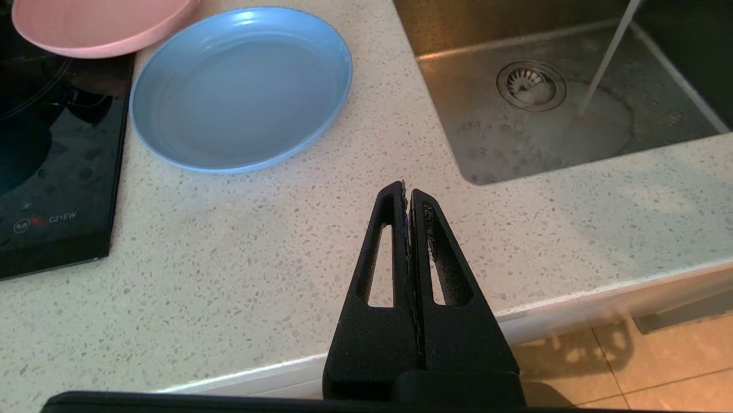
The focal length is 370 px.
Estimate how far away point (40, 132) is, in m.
0.341
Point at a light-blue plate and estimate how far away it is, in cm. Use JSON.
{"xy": [243, 84], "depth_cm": 35.2}
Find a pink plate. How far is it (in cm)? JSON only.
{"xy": [87, 29], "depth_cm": 39.0}
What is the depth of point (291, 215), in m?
0.289
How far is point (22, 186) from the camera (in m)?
0.314
